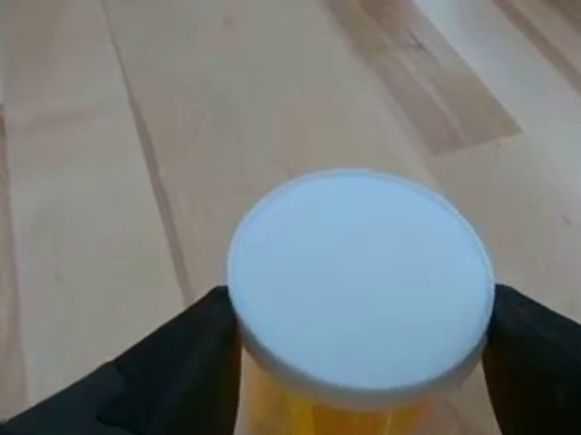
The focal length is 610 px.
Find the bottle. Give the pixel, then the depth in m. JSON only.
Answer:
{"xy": [361, 283], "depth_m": 0.096}

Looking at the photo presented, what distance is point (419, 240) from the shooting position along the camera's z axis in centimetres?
10.2

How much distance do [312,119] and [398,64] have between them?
4.9cm

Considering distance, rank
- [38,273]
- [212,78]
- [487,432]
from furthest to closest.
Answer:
[212,78], [38,273], [487,432]

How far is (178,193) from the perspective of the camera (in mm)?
200

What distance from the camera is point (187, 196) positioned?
0.199 m

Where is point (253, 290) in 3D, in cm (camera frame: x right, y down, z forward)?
(-0.6, 1.1, 9.5)

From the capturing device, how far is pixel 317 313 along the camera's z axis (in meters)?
0.093

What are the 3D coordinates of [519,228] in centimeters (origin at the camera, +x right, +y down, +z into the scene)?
(7.4, 0.4, 19.3)

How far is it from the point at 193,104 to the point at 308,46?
58mm

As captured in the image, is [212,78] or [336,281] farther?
[212,78]

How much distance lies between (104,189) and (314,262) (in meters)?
0.122

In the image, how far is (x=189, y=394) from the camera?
76 mm

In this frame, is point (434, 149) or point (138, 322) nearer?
point (138, 322)

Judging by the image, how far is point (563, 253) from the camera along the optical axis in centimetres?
18.8

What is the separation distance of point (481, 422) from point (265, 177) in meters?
0.101

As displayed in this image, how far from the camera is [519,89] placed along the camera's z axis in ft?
0.781

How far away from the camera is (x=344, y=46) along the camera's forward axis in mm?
253
